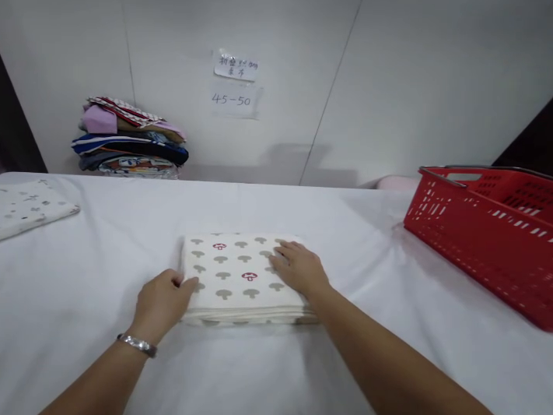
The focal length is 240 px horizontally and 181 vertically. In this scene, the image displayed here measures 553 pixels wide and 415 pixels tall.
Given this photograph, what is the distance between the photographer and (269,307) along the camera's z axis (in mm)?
424

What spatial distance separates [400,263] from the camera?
0.662 metres

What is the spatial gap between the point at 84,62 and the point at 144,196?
33.18 inches

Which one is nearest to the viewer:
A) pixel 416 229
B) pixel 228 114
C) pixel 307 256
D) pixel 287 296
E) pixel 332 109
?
pixel 287 296

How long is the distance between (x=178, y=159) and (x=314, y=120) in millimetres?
875

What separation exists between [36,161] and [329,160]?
68.80 inches

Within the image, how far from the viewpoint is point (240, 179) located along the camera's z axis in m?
1.519

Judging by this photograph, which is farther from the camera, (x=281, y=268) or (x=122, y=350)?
(x=281, y=268)

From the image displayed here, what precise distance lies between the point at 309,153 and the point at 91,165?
1.226m

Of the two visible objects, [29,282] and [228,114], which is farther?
[228,114]

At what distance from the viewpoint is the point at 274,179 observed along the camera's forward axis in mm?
1611

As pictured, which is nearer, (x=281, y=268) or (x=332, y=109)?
(x=281, y=268)

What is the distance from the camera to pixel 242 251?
53.1cm

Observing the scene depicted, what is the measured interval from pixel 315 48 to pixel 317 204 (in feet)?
3.365

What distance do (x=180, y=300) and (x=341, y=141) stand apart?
5.024 feet

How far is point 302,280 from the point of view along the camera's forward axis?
46.7cm

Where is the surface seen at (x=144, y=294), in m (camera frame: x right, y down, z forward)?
(-0.193, 0.169, 0.332)

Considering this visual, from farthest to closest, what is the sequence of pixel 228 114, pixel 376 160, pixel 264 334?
pixel 376 160, pixel 228 114, pixel 264 334

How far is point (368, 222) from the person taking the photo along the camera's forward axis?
0.828 m

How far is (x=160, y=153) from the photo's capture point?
0.946 metres

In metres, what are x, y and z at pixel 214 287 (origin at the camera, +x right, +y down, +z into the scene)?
(-0.112, 0.186, 0.419)

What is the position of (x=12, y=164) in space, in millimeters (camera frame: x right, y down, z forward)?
(-1545, -328, 1125)

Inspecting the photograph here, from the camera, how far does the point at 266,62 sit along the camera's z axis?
1.136 metres
